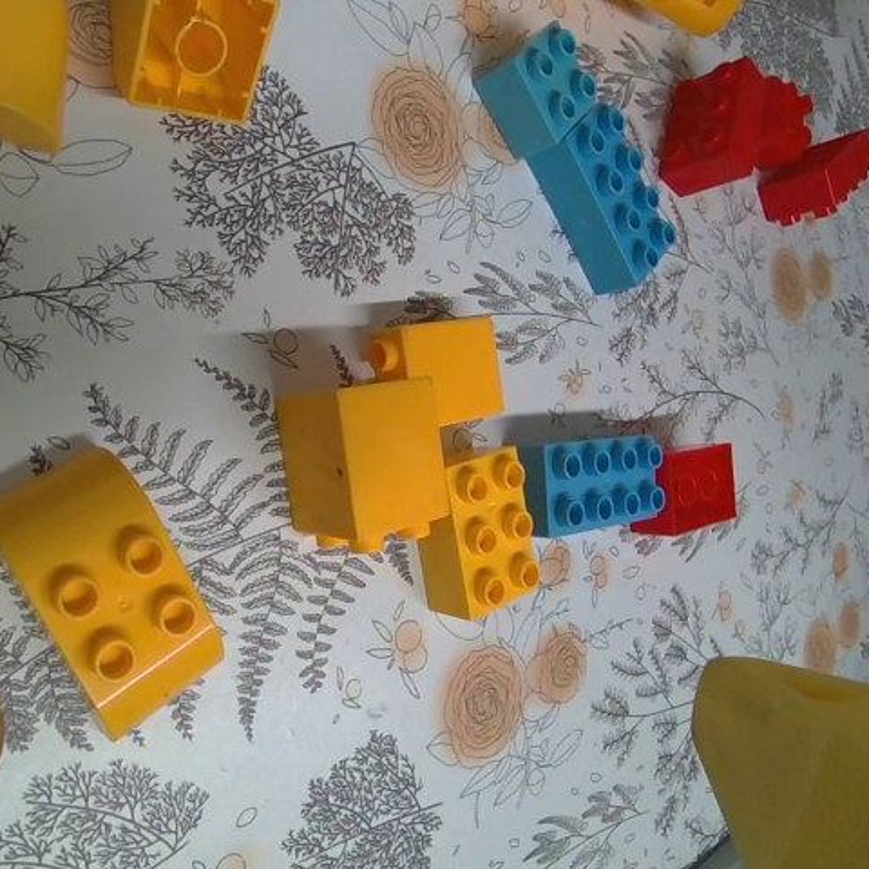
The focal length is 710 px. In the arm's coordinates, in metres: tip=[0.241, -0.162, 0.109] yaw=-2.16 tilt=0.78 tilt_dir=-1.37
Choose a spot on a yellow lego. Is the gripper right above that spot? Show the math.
Yellow lego: at (82, 538)
Going straight down, the gripper lands at: (151, 613)
Error right in the image ≈ -0.014 m
Error up in the image ≈ 0.018 m
Image right, in the arm's axes = (cos(yaw), sin(yaw)) = (cos(-2.16), sin(-2.16)) = (-0.556, -0.831)
Image up, in the arm's axes = (-sin(yaw), cos(yaw)) = (0.831, -0.556)
Move = error right × image right + error up × image up = -0.014 × (-0.556, -0.831) + 0.018 × (0.831, -0.556) = (0.023, 0.002) m
New position = tip + move = (0.241, -0.162) + (0.023, 0.002) = (0.264, -0.160) m
Distance to move = √(0.023² + 0.002²) = 0.023 m
Lined up (within 0.02 m)? 0.023 ≥ 0.02, so no
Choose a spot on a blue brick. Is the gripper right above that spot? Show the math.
Blue brick: at (589, 176)
Going straight down, the gripper lands at: (151, 613)
Error right in the image ≈ 0.158 m
Error up in the image ≈ 0.137 m
Image right, in the arm's axes = (cos(yaw), sin(yaw)) = (cos(-2.16), sin(-2.16)) = (-0.556, -0.831)
Image up, in the arm's axes = (-sin(yaw), cos(yaw)) = (0.831, -0.556)
Move = error right × image right + error up × image up = 0.158 × (-0.556, -0.831) + 0.137 × (0.831, -0.556) = (0.026, -0.207) m
New position = tip + move = (0.241, -0.162) + (0.026, -0.207) = (0.267, -0.369) m
Distance to move = √(0.026² + (-0.207)²) = 0.209 m
Lined up (within 0.02 m)? 0.209 ≥ 0.02, so no
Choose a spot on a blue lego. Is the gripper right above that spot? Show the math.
Blue lego: at (585, 484)
Going straight down, the gripper lands at: (151, 613)
Error right in the image ≈ 0.155 m
Error up in the image ≈ 0.028 m
Image right, in the arm's axes = (cos(yaw), sin(yaw)) = (cos(-2.16), sin(-2.16)) = (-0.556, -0.831)
Image up, in the arm's axes = (-sin(yaw), cos(yaw)) = (0.831, -0.556)
Move = error right × image right + error up × image up = 0.155 × (-0.556, -0.831) + 0.028 × (0.831, -0.556) = (-0.063, -0.144) m
New position = tip + move = (0.241, -0.162) + (-0.063, -0.144) = (0.178, -0.306) m
Distance to move = √((-0.063)² + (-0.144)²) = 0.157 m
Lined up (within 0.02 m)? 0.157 ≥ 0.02, so no
